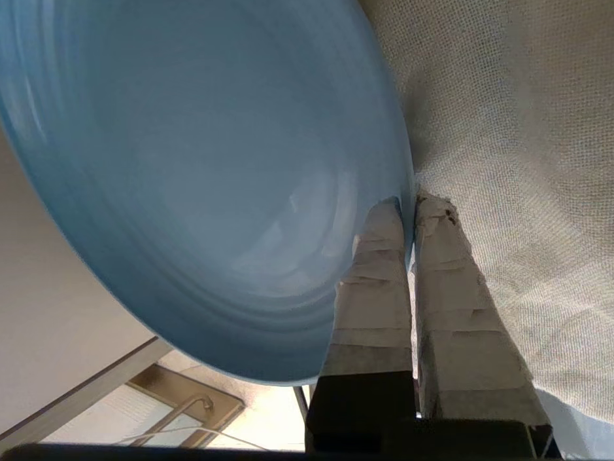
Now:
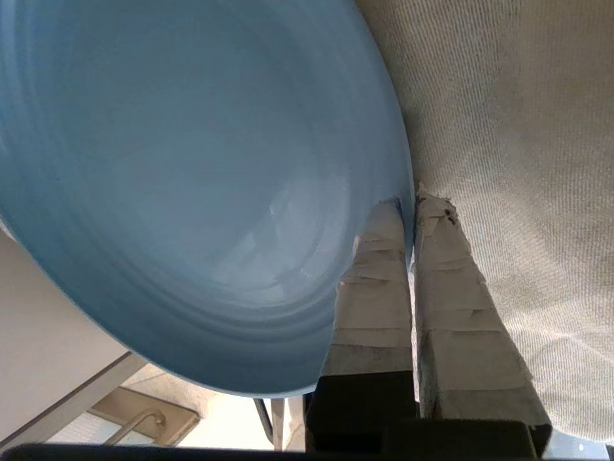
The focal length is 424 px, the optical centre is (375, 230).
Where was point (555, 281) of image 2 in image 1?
[573, 246]
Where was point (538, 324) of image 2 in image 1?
[558, 295]
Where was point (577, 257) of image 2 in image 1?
[594, 218]
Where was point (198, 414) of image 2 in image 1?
[243, 402]
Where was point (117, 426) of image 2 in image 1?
[169, 408]
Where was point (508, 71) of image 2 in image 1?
[517, 20]
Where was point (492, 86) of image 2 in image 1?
[502, 38]
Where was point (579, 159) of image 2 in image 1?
[592, 110]
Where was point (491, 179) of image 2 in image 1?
[506, 140]
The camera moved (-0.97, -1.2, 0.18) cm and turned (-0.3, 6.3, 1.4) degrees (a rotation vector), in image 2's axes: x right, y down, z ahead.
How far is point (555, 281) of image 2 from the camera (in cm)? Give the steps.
In image 1: (573, 246)
Lens distortion: small
With the camera's turn undone = (573, 246) rotated by (0.3, -6.3, -1.4) degrees = (519, 239)
Parallax in y = 239 - 281 = -42 px
Pixels from centre = 239 - 230 = 9 px
Depth = (focal length * move down - pixels from centre * move ahead) / parallax = (424 * (-1.2) - 9 * 0.18) / (-42) = (-508.8 - 1.62) / (-42) = -510.42 / (-42) = 12.2 cm
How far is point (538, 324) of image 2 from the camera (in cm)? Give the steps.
In image 1: (558, 295)
Lens distortion: small
With the camera's turn undone = (558, 295) rotated by (0.3, -6.3, -1.4) degrees = (506, 286)
Parallax in y = 286 - 324 = -38 px
Pixels from centre = 286 - 230 = 56 px
Depth = (focal length * move down - pixels from centre * move ahead) / parallax = (424 * (-1.2) - 56 * 0.18) / (-38) = (-508.8 - 10.08) / (-38) = -518.88 / (-38) = 13.7 cm
